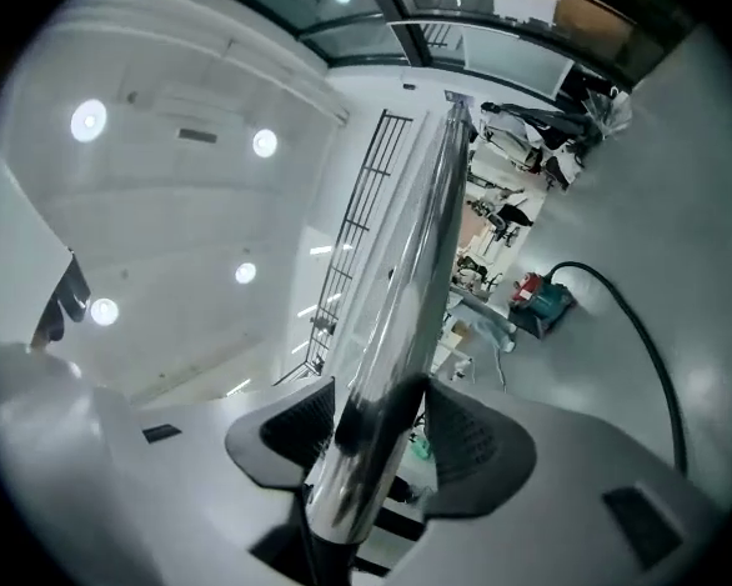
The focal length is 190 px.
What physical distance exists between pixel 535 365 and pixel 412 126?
413.4cm

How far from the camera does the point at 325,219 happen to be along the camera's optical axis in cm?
453.6

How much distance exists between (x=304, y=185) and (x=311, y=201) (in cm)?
49.6

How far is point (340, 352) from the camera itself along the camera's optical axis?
17.099 feet

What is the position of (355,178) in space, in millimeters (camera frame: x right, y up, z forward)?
(-269, 2604, 3868)

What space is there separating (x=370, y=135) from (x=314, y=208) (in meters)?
2.248

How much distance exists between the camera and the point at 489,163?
274.9 cm

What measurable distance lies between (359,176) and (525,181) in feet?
11.276

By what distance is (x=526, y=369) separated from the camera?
49.58 inches

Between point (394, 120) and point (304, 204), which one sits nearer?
point (394, 120)

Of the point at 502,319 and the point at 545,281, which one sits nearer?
the point at 545,281

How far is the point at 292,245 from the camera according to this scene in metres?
5.275

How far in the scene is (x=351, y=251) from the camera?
14.489ft

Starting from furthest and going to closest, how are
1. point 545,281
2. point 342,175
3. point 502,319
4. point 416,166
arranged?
1. point 342,175
2. point 416,166
3. point 502,319
4. point 545,281

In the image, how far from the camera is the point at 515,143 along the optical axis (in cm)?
172.1

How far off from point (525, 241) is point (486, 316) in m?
2.243

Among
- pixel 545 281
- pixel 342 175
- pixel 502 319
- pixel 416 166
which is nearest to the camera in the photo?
pixel 545 281

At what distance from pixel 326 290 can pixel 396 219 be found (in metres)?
2.665

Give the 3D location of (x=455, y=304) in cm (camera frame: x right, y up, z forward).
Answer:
(88.7, -11.7, 175.7)

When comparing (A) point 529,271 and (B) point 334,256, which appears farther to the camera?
(B) point 334,256

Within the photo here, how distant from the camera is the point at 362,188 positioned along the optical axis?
3.861 metres

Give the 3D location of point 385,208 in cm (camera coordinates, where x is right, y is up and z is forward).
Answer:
(37.1, 168.4, 351.2)

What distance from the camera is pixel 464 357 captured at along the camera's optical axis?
110.78 inches
